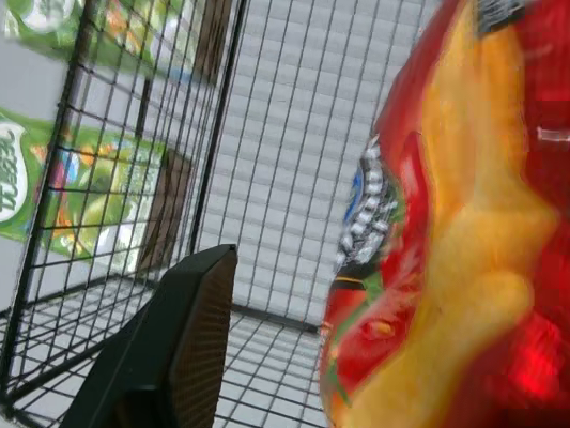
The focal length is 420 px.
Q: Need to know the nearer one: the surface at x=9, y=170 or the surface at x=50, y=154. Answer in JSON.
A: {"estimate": "surface at x=50, y=154"}
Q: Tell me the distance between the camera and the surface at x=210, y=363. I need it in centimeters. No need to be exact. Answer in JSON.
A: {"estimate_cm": 8}
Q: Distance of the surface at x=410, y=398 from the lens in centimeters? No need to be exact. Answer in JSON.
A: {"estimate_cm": 8}
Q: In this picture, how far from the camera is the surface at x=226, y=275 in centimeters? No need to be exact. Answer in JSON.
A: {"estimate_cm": 10}
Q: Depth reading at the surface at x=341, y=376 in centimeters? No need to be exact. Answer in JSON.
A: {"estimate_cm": 11}
